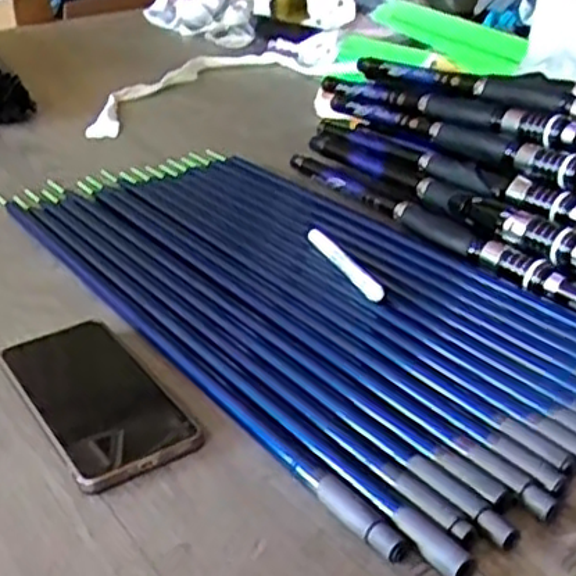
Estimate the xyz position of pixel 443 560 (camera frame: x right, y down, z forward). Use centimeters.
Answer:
(7.3, 12.8, 38.7)

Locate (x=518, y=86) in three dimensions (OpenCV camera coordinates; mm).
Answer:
(211, -184, 761)

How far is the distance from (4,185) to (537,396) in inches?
24.11

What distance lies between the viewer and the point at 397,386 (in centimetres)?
51.1

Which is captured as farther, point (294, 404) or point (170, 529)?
point (294, 404)

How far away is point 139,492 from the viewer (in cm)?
45.2

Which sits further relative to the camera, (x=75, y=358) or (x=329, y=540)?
(x=75, y=358)

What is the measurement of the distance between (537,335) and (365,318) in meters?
0.117

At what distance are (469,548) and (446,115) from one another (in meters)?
0.479

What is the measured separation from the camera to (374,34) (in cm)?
133.8

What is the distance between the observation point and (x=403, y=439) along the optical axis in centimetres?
46.5

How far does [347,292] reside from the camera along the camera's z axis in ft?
1.992

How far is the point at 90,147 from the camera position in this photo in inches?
38.48

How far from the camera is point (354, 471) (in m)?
0.442

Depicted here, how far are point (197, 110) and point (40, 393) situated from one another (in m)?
0.646

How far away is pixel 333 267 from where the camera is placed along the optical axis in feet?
2.123

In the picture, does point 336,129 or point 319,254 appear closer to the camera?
point 319,254

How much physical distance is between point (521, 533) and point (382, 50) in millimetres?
1012

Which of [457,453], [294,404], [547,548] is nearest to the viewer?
[547,548]

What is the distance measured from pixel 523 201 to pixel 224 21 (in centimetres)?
100.4

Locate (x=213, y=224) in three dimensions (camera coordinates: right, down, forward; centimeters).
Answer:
(-6.7, -5.7, 74.4)

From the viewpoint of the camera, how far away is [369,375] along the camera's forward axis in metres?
0.521

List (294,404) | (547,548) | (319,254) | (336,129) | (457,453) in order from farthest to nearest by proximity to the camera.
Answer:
1. (336,129)
2. (319,254)
3. (294,404)
4. (457,453)
5. (547,548)
